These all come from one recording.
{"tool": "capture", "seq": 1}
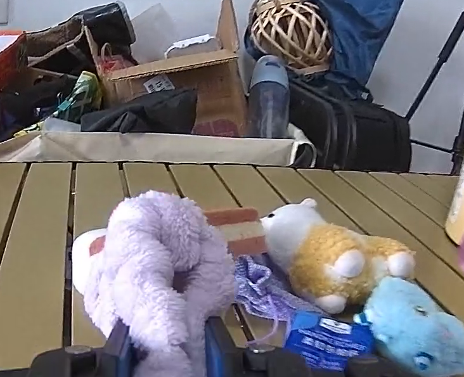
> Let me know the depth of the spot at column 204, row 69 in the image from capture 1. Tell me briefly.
Roughly 76.9 centimetres from the viewpoint.
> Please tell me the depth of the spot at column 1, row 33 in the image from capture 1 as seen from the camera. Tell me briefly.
About 80.9 centimetres.
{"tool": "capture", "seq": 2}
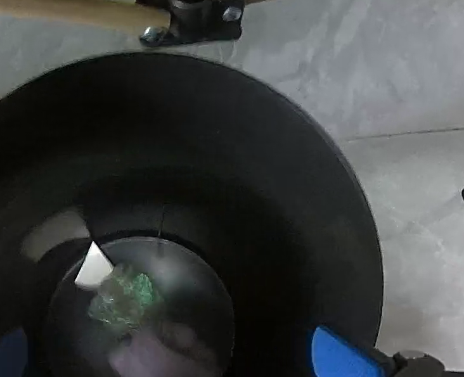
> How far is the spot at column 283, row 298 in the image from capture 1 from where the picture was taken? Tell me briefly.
Somewhere near 30.5 centimetres.
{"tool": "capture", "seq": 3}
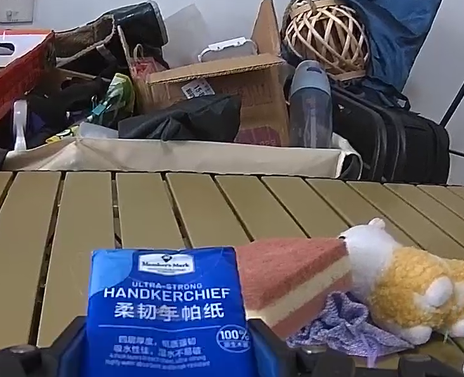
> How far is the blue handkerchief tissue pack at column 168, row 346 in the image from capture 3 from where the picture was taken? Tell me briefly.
Looks like 12.4 centimetres.
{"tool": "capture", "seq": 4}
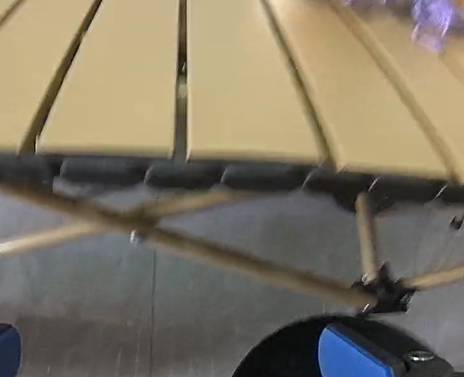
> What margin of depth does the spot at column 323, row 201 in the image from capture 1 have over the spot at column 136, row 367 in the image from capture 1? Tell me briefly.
Close to 44.6 centimetres.
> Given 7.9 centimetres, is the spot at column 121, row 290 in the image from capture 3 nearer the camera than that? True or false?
false
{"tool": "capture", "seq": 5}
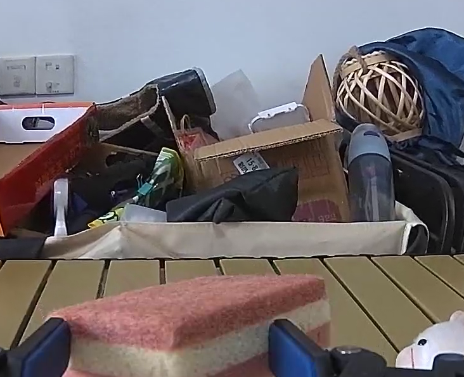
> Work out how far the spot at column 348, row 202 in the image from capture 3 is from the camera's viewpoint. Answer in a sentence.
The camera is 56.2 centimetres from the spot at column 348, row 202 in the image from capture 3.
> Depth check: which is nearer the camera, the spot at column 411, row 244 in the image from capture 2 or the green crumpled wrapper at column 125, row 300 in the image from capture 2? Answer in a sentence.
The green crumpled wrapper at column 125, row 300 in the image from capture 2 is closer to the camera.
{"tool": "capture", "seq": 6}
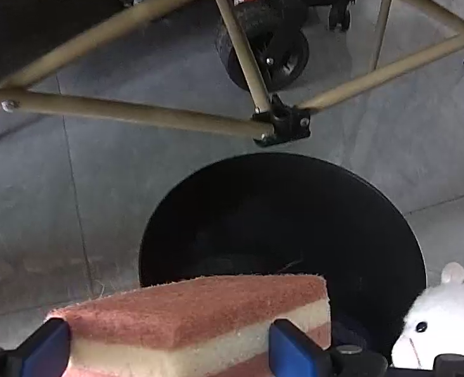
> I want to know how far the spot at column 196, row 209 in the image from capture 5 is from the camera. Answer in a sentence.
The spot at column 196, row 209 in the image from capture 5 sits about 56.3 centimetres away.
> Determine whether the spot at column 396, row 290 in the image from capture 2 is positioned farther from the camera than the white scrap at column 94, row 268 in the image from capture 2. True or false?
true
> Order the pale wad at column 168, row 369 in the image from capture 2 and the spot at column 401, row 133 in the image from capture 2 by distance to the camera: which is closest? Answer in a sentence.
The closer one is the pale wad at column 168, row 369 in the image from capture 2.
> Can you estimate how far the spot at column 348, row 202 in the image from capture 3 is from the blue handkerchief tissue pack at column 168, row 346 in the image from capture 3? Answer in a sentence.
That's roughly 46.7 centimetres.
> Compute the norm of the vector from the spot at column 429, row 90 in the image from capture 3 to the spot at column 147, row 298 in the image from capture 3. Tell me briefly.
About 131.7 centimetres, straight-line.
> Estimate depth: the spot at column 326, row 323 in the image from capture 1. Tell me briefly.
Around 28.9 centimetres.
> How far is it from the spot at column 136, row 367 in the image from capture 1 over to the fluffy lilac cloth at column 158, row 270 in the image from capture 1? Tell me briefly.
~3.1 centimetres
